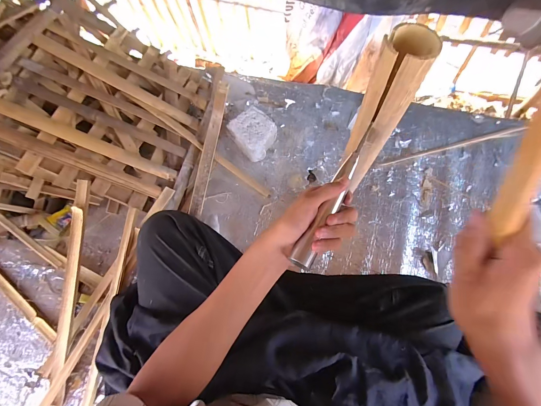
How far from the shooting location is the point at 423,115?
861 millimetres

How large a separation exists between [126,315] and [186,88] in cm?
68.0

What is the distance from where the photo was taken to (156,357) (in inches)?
14.27

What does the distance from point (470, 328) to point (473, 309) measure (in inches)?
0.88

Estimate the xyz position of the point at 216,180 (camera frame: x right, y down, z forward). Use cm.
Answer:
(-16.0, -6.6, 80.6)

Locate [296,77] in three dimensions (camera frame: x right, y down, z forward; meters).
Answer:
(0.147, -0.699, 1.530)

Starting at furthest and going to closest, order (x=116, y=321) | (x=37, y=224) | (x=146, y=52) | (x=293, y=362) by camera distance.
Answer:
(x=146, y=52) > (x=37, y=224) > (x=116, y=321) > (x=293, y=362)

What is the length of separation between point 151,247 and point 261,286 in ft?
0.90

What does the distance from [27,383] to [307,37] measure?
1565mm

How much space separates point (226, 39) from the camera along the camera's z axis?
1712 millimetres

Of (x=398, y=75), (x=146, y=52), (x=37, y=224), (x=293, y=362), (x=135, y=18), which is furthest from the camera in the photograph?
(x=135, y=18)

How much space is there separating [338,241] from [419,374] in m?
0.32

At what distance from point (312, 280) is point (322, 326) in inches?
5.63

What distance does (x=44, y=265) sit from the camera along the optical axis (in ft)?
2.36

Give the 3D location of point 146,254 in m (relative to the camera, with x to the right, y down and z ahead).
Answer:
(-0.244, 0.101, 0.536)

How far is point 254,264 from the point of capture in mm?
363

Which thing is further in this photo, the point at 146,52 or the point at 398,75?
the point at 146,52

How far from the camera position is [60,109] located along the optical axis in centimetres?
71.2

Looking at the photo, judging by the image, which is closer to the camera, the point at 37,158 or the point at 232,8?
the point at 37,158

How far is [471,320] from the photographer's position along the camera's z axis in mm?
261

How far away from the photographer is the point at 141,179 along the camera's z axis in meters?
0.76

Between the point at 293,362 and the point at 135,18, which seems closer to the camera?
the point at 293,362

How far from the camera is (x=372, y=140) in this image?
1.454ft
